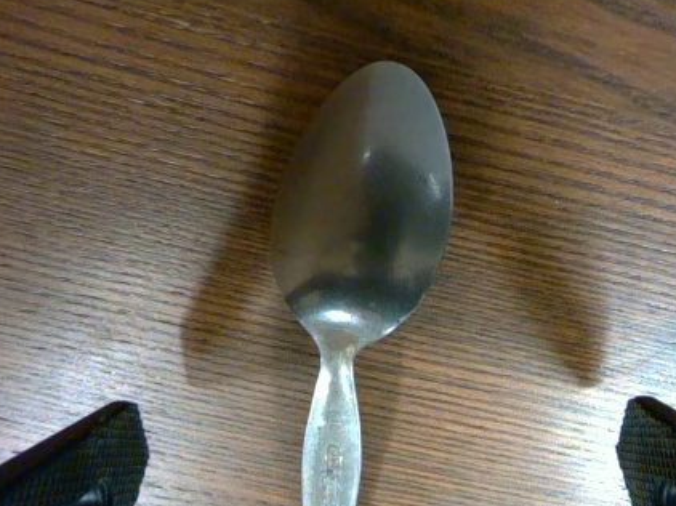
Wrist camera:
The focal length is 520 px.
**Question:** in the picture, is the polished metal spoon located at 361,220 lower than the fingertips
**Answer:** no

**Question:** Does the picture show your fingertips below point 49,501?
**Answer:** no

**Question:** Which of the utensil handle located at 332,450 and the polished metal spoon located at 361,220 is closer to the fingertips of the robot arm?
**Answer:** utensil handle

